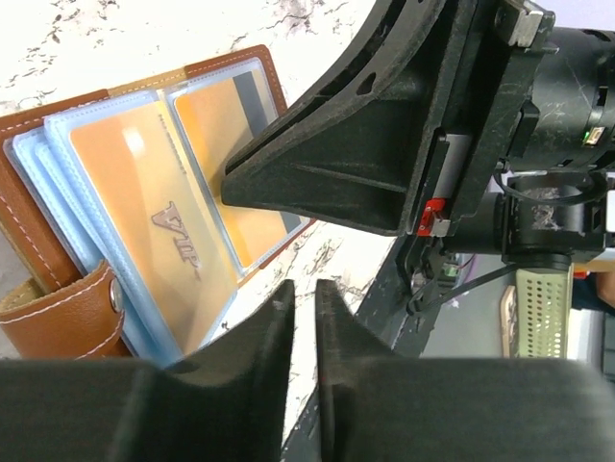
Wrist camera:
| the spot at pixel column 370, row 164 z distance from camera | 167 mm |
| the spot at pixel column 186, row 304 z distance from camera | 161 mm |
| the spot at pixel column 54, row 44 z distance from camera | 144 mm |
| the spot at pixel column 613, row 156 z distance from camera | 158 mm |
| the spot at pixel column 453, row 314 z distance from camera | 485 mm |
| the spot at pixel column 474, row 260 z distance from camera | 534 mm |
